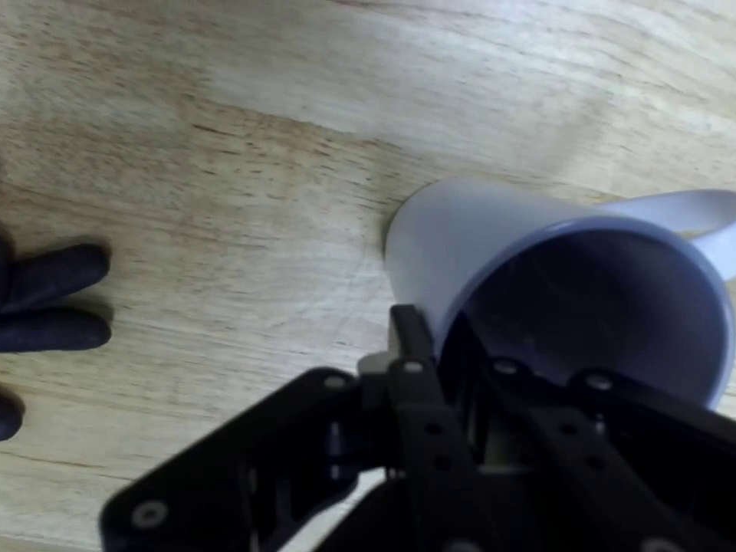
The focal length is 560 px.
1. How long would a straight line from the mug at pixel (x=441, y=238) to the spot at (x=704, y=307) be?
[A] 4.3 centimetres
[B] 2.4 centimetres
[C] 1.3 centimetres
[D] 7.8 centimetres
D
2. Find the depth of the spot at (x=567, y=131).
[A] 51.2 centimetres
[B] 26.5 centimetres
[C] 99.0 centimetres
[D] 191.2 centimetres
B
3. In three-dimensional space, how far apart are the spot at (x=612, y=87) and the spot at (x=355, y=207)?
[A] 49.5 centimetres
[B] 31.4 centimetres
[C] 20.0 centimetres
[D] 12.7 centimetres
D
